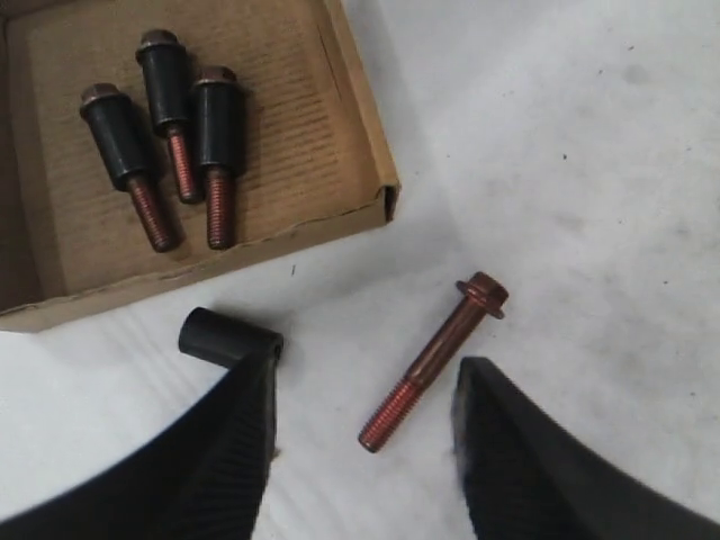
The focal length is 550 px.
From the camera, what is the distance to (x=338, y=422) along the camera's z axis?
0.205m

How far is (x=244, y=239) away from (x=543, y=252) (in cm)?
11.9

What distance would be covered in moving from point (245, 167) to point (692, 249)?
17.9cm

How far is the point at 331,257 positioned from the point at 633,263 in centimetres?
11.6

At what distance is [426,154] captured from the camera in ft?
0.763

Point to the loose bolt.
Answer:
(434, 362)

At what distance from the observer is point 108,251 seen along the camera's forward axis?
8.99 inches

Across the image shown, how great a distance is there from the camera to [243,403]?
0.102 meters

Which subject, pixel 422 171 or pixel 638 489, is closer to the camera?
pixel 638 489

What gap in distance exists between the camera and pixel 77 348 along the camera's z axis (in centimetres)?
22.0

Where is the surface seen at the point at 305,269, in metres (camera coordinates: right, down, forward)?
(-0.022, 0.009, 0.222)

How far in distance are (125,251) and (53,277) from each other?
30 mm

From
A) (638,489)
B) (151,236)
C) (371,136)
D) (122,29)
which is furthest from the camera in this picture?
(122,29)

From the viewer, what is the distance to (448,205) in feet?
0.740

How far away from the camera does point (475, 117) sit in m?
0.236

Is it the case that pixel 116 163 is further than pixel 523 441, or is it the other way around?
pixel 116 163

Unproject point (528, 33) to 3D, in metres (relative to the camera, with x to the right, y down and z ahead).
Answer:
(0.073, -0.094, 0.246)

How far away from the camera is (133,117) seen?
233 millimetres
